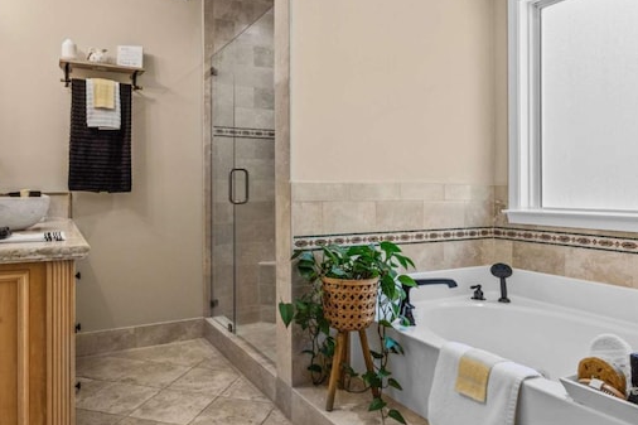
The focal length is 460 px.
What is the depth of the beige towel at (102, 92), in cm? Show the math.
Edge pixels: (103, 79), (103, 109)
Actual size ≈ 19.0 cm
Size in pixels = 109 - 79 = 30 px
Depth = focal length · actual size / size in pixels = 460 · 19.0 / 30 = 291.3 cm
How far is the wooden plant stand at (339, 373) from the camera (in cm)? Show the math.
Edge pixels: (364, 329), (327, 411)
Actual size ≈ 37.4 cm
Size in pixels = √((364 - 327)² + (411 - 329)²) = 90 px
Depth = focal length · actual size / size in pixels = 460 · 37.4 / 90 = 191.2 cm
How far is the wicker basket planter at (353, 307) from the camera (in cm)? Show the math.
Edge pixels: (322, 302), (377, 302)
Actual size ≈ 21.9 cm
Size in pixels = 377 - 322 = 55 px
Depth = focal length · actual size / size in pixels = 460 · 21.9 / 55 = 183.2 cm
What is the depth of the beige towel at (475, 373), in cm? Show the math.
Edge pixels: (484, 351), (465, 397)
Actual size ≈ 17.1 cm
Size in pixels = √((484 - 465)² + (397 - 351)²) = 50 px
Depth = focal length · actual size / size in pixels = 460 · 17.1 / 50 = 157.3 cm
